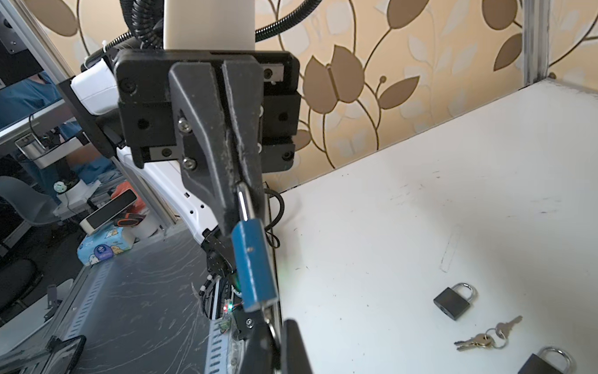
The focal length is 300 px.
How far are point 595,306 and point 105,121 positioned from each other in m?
0.67

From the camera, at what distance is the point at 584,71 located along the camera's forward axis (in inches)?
26.45

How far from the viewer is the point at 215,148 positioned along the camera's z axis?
0.12 meters

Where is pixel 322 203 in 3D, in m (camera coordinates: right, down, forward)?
(0.051, 0.033, 0.677)

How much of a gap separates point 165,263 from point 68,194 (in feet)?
2.65

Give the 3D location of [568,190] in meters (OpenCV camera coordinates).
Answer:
(0.413, 0.003, 0.493)

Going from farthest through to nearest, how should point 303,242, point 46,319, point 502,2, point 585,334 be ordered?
point 46,319 → point 502,2 → point 303,242 → point 585,334

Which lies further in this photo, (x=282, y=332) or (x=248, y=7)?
(x=248, y=7)

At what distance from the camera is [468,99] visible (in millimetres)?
802

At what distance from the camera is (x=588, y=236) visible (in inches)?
16.98

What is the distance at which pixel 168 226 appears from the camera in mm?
827

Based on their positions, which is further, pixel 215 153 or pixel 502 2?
pixel 502 2

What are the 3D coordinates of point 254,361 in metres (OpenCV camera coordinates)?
(-0.012, 0.041, 0.076)

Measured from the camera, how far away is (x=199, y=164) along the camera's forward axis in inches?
6.16

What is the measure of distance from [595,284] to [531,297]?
0.07 m

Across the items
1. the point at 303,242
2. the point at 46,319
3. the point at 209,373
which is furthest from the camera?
the point at 46,319

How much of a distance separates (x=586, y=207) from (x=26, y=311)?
1722 millimetres

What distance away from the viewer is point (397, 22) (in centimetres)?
67.6

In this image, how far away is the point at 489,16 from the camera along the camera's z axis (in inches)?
27.80

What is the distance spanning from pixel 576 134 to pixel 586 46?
8.56 inches

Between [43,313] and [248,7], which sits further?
[43,313]

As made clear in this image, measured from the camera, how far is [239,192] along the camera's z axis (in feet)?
0.36

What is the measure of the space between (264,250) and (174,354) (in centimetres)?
52.4
